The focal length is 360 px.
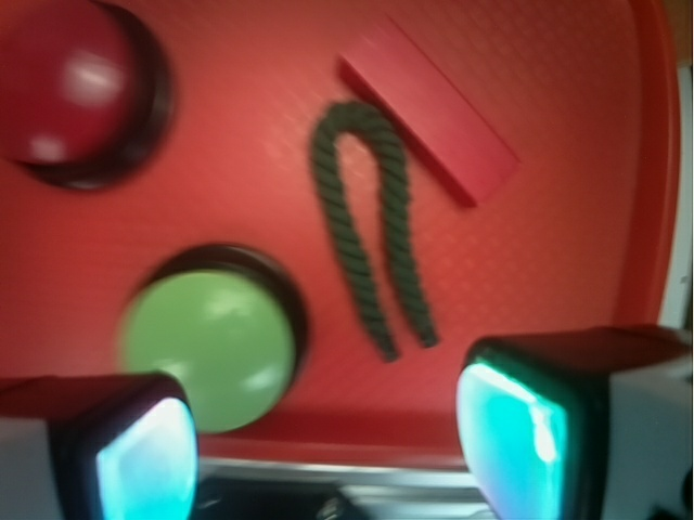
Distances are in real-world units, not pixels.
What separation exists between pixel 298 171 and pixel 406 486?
0.544 feet

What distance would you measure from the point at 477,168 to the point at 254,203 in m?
0.103

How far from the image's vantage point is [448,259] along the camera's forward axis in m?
0.176

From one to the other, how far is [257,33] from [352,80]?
0.051 meters

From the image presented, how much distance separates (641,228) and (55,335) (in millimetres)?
309

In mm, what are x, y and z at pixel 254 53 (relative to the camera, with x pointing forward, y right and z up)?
(162, -35, 98)

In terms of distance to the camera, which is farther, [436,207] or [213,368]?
[436,207]

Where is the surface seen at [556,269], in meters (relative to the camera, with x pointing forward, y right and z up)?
(0.180, 0.118, -0.002)

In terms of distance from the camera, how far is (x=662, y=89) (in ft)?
0.552

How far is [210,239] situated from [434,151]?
4.34 inches

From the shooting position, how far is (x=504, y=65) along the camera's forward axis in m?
0.168

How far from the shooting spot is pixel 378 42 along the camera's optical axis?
0.151 meters

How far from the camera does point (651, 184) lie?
174 mm

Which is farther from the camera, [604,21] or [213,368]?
[604,21]

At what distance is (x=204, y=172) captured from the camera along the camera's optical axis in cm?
16.6

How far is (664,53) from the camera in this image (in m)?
0.166

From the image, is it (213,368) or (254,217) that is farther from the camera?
(254,217)

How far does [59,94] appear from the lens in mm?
127

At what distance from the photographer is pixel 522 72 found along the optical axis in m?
0.169

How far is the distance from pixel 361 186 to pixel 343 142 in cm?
2.2

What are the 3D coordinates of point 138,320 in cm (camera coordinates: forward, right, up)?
(14.2, -7.7, -2.2)
